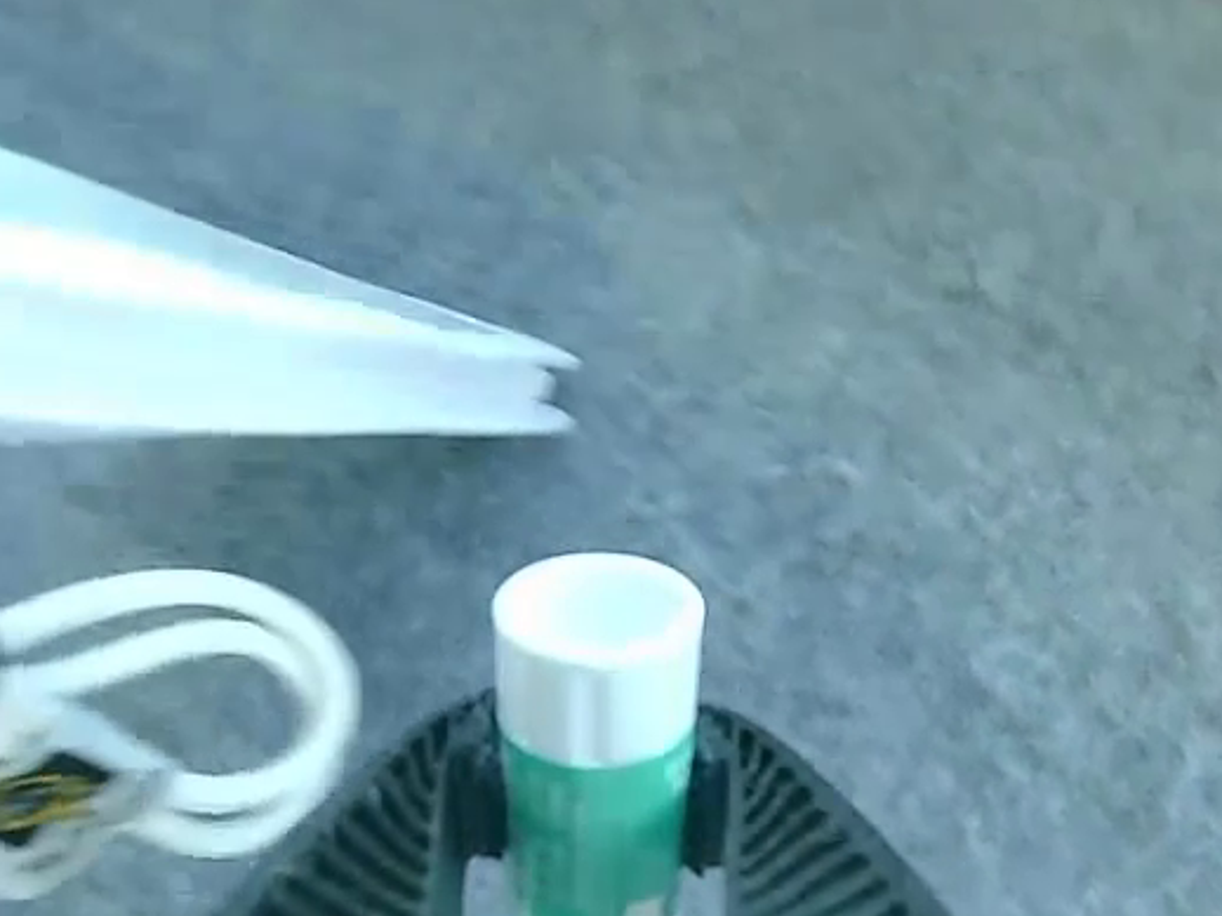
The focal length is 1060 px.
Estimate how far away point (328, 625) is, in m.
0.264
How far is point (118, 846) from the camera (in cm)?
24.9
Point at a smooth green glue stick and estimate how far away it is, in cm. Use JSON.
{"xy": [603, 693], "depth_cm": 10.4}
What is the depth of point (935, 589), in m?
0.258
